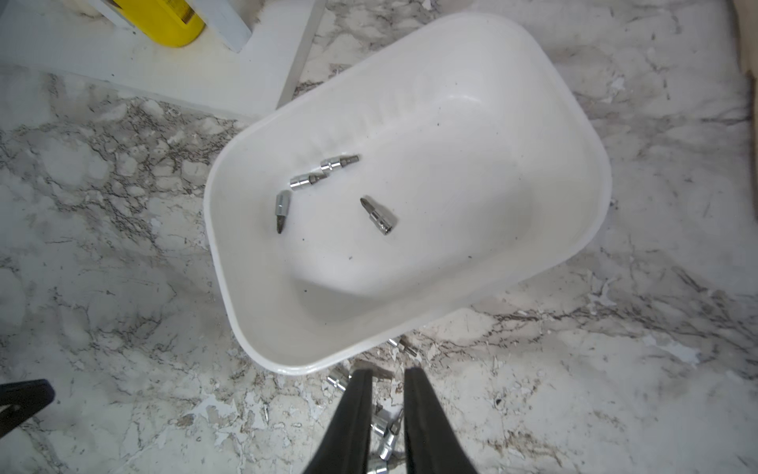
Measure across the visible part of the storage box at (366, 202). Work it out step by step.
True size ~ 24.5 cm
Opposite edges: (216, 272), (578, 104)
Apparent size = sqrt((578 - 216)**2 + (272 - 104)**2) = 399 px
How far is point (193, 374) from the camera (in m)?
0.243
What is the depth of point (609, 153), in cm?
20.6
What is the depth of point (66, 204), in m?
0.303
